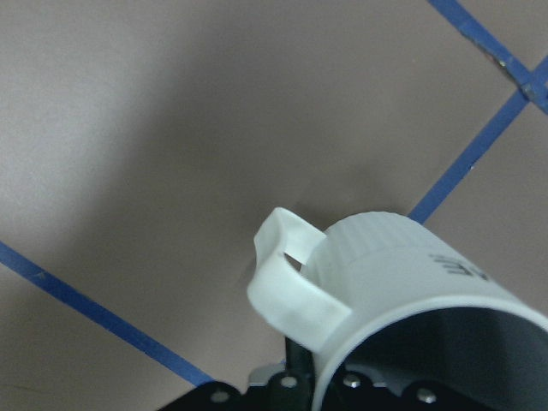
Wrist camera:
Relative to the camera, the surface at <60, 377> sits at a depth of 0.219 m.
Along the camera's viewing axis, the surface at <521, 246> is 0.223 m out.
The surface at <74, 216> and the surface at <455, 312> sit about 0.186 m from each other.
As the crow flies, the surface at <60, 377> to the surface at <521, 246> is 0.267 m.
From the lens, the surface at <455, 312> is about 0.164 m away.
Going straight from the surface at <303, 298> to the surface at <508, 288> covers 0.165 m.
